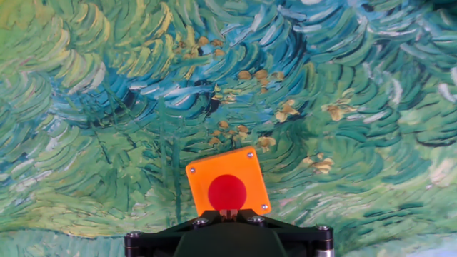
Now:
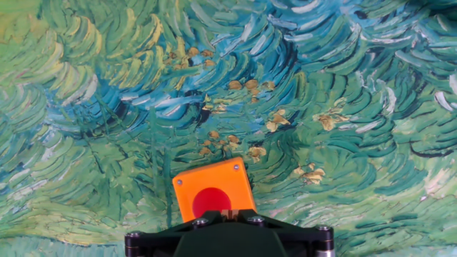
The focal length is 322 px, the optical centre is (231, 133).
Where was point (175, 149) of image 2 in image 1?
[184, 139]
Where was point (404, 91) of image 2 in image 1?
[409, 83]
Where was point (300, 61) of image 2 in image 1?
[309, 52]
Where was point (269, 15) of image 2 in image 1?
[279, 6]
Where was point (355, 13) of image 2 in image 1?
[362, 6]
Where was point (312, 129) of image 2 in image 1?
[321, 119]
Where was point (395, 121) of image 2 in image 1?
[401, 112]
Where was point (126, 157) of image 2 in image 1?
[134, 147]
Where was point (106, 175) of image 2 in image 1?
[114, 166]
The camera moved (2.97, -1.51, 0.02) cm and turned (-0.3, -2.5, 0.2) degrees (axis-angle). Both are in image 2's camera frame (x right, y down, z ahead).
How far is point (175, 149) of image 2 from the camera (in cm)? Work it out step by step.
Same point in image 1: (184, 139)
Lens distortion: small
Without the rotation = (184, 139) rotated by (0.3, 2.5, -0.2) degrees = (198, 137)
Parallax in x = 198 - 175 = 23 px
Pixels from centre = 198 - 231 = -33 px
Depth = (focal length * move right - pixels from centre * move ahead) / parallax = (322 * 2.97 - (-33) * 0.02) / 23 = (956.34 - (-0.66)) / 23 = 957 / 23 = 41.6 cm
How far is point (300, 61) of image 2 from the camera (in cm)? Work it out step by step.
Same point in image 1: (309, 52)
Lens distortion: small
Without the rotation = (309, 52) rotated by (0.3, 2.5, -0.2) degrees = (324, 49)
Parallax in x = 324 - 300 = 24 px
Pixels from centre = 324 - 231 = 93 px
Depth = (focal length * move right - pixels from centre * move ahead) / parallax = (322 * 2.97 - 93 * 0.02) / 24 = (956.34 - 1.86) / 24 = 954.48 / 24 = 39.8 cm
